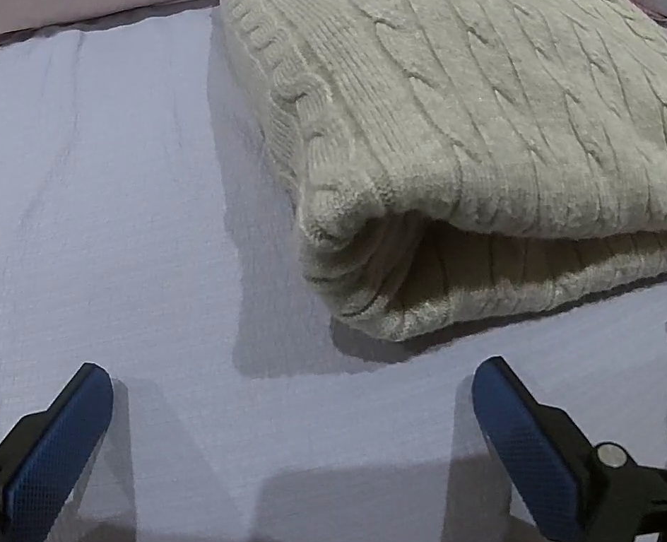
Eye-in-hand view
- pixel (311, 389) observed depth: 5 inches
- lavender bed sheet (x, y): (13, 242)
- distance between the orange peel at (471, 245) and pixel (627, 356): Not in this picture
